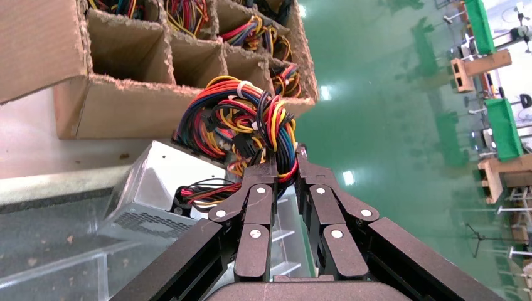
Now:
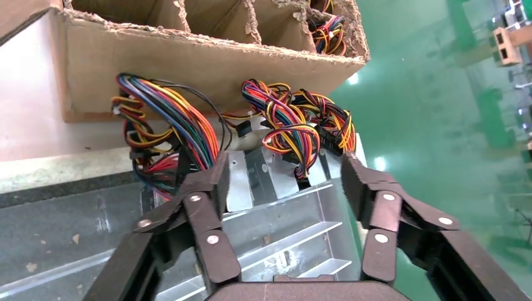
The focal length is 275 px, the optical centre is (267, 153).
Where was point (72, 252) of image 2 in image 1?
[66, 250]
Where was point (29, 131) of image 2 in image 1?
[29, 146]
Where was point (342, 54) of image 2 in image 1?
[297, 95]
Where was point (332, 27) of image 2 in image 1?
[288, 75]
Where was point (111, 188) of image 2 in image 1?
[101, 198]
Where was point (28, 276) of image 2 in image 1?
[29, 268]
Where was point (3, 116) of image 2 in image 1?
[7, 133]
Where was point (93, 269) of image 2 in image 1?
[82, 264]
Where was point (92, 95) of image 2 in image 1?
[94, 126]
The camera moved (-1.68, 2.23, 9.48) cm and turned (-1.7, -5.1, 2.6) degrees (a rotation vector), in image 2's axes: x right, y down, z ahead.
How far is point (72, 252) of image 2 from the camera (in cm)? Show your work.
Same point in image 1: (66, 250)
Lens distortion: small
Corrected for the turn = (66, 250) rotated by (1.7, 5.1, -2.6) degrees = (107, 244)
Disparity in x = 107 − 72 = 35 px
Pixels from centre = 107 − 267 = -160 px
Depth = (focal length × move right − pixels from centre × move ahead) ÷ disparity = (275 × (-1.68) − (-160) × 9.48) ÷ 35 = (-462 − (-1516.8)) ÷ 35 = 1054.8 ÷ 35 = 30.1 cm
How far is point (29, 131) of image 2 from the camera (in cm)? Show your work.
Same point in image 1: (29, 146)
Lens distortion: small
Corrected for the turn = (29, 146) rotated by (1.7, 5.1, -2.6) degrees = (68, 148)
Disparity in x = 68 − 29 = 39 px
Pixels from centre = 68 − 267 = -199 px
Depth = (focal length × move right − pixels from centre × move ahead) ÷ disparity = (275 × (-1.68) − (-199) × 9.48) ÷ 39 = (-462 − (-1886.52)) ÷ 39 = 1424.52 ÷ 39 = 36.5 cm
